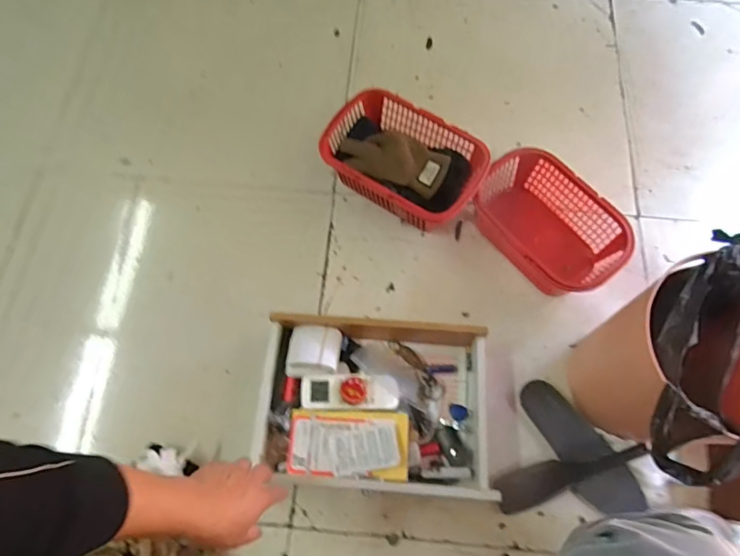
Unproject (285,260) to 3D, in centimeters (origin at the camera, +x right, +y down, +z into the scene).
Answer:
(-17.5, -3.5, 101.4)

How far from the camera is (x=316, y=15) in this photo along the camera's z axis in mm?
1237

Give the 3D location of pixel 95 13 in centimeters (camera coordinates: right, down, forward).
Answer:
(-72.3, -69.5, 128.9)

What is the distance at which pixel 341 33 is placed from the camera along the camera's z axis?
3.948 feet

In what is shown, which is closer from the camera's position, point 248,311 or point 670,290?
point 670,290

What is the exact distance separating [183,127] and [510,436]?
2.925 feet

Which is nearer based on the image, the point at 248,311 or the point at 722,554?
the point at 722,554

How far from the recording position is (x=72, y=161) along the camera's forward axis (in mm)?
1124

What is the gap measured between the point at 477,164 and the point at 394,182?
15.8 centimetres

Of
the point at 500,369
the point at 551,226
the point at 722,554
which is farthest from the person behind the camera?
the point at 551,226

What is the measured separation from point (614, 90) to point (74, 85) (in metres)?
1.27

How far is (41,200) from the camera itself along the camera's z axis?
3.422 ft

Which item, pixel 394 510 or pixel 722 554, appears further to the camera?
pixel 394 510

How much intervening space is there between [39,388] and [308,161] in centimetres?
70.2

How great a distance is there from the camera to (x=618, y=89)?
1133 millimetres

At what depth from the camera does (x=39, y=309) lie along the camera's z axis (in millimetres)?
1074

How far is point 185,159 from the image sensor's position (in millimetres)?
1013

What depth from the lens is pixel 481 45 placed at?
1.19 metres

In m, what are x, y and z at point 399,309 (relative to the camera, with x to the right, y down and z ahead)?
(0.055, 0.057, 0.905)

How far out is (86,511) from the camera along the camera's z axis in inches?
13.69

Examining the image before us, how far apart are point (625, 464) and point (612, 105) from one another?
779 millimetres

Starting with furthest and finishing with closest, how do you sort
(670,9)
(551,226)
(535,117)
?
(670,9) → (535,117) → (551,226)

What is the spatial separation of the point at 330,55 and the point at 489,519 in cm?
104.4
